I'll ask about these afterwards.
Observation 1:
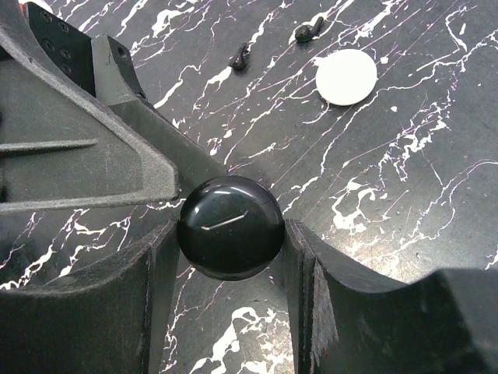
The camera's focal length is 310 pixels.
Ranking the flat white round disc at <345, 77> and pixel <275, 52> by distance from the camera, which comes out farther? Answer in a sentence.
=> Between the flat white round disc at <345, 77> and pixel <275, 52>, the object deeper in the scene is pixel <275, 52>.
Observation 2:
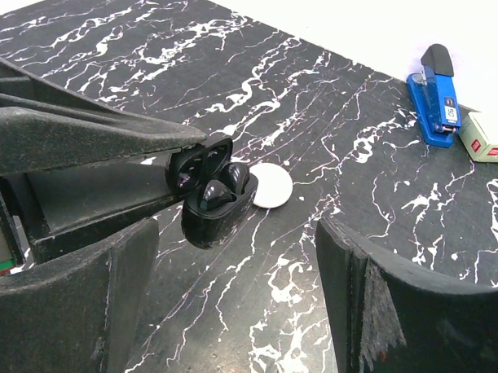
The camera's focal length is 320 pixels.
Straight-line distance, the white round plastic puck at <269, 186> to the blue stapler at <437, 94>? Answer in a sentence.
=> From the white round plastic puck at <269, 186> to the blue stapler at <437, 94> it is 256 millimeters.
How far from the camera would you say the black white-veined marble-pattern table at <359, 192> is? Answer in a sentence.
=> In camera coordinates, the black white-veined marble-pattern table at <359, 192> has a depth of 340 millimeters.
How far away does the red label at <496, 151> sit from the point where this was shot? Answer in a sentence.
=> Along the camera's viewing axis, the red label at <496, 151> is 366 millimeters out.
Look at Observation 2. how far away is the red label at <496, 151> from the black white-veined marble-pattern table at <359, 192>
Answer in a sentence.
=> The straight-line distance between the black white-veined marble-pattern table at <359, 192> and the red label at <496, 151> is 180 millimeters.
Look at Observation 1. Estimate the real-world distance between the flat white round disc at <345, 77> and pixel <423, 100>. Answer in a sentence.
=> The direct distance between the flat white round disc at <345, 77> and pixel <423, 100> works out to 65 millimeters.
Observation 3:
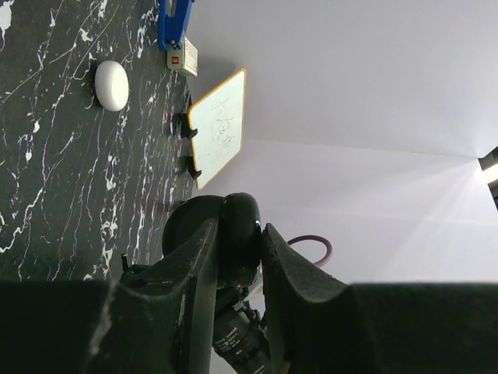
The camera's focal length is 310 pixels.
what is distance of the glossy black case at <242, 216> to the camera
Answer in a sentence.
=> From the lens, the glossy black case at <242, 216> is about 139 millimeters away.
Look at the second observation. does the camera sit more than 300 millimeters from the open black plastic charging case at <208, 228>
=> no
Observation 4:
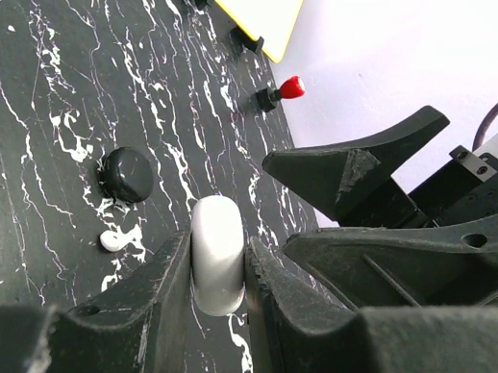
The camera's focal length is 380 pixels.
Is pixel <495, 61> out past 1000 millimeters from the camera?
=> no
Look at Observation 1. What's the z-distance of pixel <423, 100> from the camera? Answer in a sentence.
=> From where the picture was taken, pixel <423, 100> is about 246 millimeters away.
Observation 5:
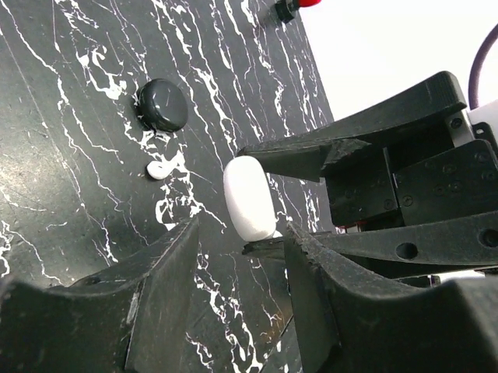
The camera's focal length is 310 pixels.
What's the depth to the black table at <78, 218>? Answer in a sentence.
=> The z-distance from the camera to the black table at <78, 218> is 210 millimeters.
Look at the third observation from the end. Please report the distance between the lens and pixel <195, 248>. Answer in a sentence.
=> The image puts pixel <195, 248> at a depth of 106 millimeters.
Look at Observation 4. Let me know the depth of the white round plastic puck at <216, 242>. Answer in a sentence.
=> The depth at the white round plastic puck at <216, 242> is 134 millimeters.
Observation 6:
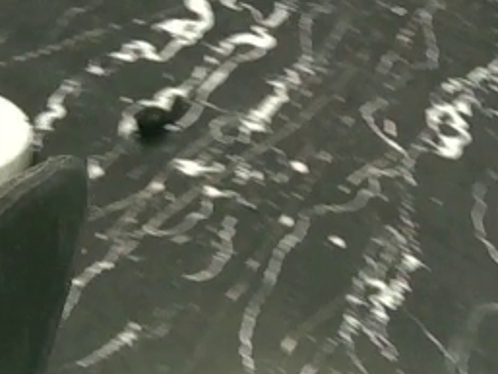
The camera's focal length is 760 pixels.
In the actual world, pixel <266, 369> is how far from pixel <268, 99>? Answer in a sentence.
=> Taking depth into account, pixel <266, 369> and pixel <268, 99> are 160 millimeters apart.
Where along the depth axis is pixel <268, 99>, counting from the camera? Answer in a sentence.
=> Pixel <268, 99> is at a depth of 432 millimeters.
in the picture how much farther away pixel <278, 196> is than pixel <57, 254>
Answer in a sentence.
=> Along the optical axis, pixel <278, 196> is offset behind pixel <57, 254> by 250 millimeters.
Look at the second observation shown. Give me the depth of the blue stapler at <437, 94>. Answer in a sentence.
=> From where the picture was taken, the blue stapler at <437, 94> is about 393 millimeters away.
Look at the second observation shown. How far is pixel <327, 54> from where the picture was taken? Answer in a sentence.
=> Pixel <327, 54> appears at a camera distance of 504 millimeters.
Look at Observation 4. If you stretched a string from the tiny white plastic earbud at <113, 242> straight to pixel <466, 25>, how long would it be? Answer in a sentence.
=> The distance of the tiny white plastic earbud at <113, 242> from pixel <466, 25> is about 681 millimeters.
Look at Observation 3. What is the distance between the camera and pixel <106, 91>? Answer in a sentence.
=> Along the camera's viewing axis, pixel <106, 91> is 297 millimeters out.
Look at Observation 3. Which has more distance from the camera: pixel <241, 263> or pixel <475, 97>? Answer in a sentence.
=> Comparing how far pixel <475, 97> and pixel <241, 263> are from the camera, the farther is pixel <475, 97>.
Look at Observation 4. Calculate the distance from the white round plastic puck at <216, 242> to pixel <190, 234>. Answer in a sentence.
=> The actual distance between the white round plastic puck at <216, 242> and pixel <190, 234> is close to 14 millimeters.
